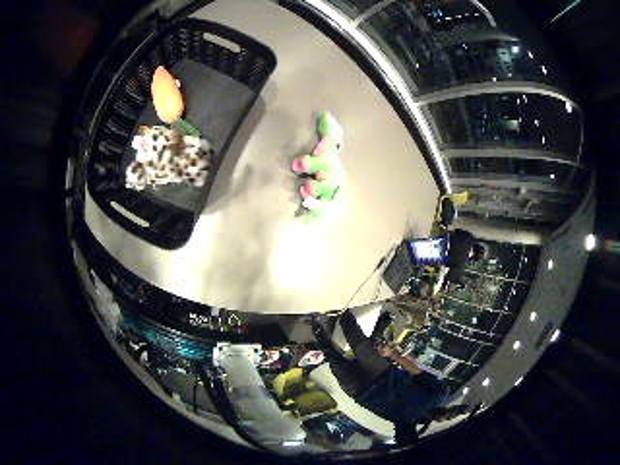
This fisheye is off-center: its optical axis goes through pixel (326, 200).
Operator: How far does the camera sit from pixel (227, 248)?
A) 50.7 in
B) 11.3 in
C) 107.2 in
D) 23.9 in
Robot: B
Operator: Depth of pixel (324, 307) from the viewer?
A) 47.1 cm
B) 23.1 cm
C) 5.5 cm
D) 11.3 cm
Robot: A
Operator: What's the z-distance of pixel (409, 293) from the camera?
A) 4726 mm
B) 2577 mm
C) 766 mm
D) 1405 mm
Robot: D
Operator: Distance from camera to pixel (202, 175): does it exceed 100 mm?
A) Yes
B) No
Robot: A
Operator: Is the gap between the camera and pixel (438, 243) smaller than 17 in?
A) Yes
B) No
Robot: B
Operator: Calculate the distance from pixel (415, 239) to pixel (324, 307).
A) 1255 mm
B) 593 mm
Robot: B
